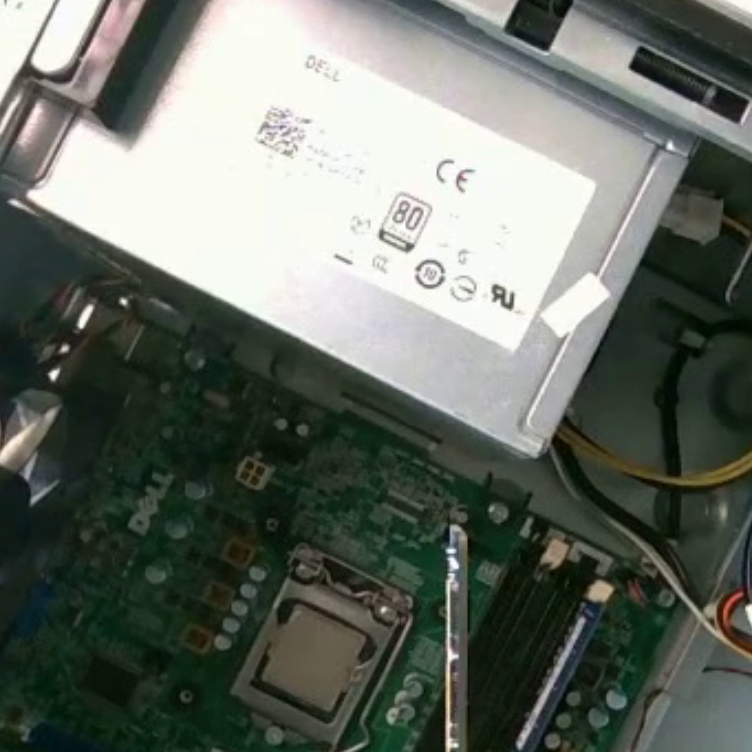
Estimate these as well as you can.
Q: How long is the grey power supply?
[A] 16 mm [B] 31 mm [C] 118 mm [D] 61 mm
A: C
Q: Looking at this picture, how long is the white label near (437, 208)?
[A] 75 mm [B] 148 mm [C] 292 mm
A: A
Q: I'm trying to tell which is farther from the camera, the white label near (437, 208) or the green motherboard near (208, 702).
[A] the white label [B] the green motherboard
A: B
Q: Is the breadth of the grey power supply smaller than 30 mm?
[A] Yes [B] No
A: B
Q: I need the width of the white label near (437, 208).
[A] 78 mm [B] 139 mm [C] 43 mm [D] 250 mm
A: C
